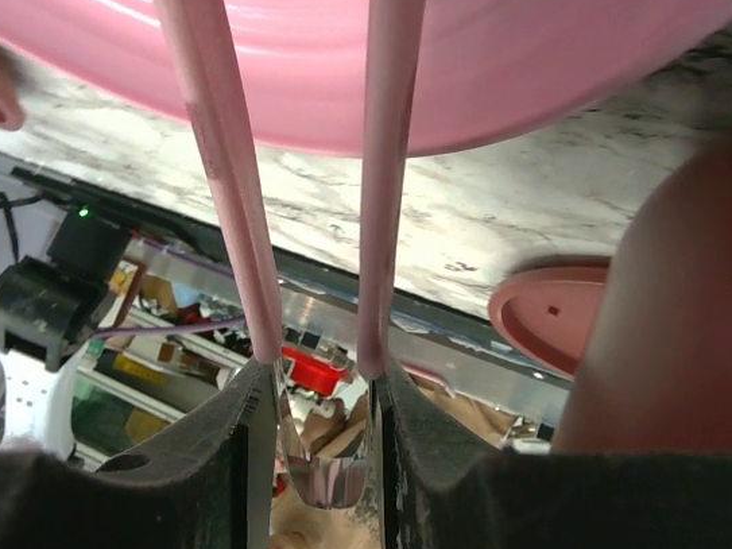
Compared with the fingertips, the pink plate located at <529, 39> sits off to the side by 3.4 cm right.
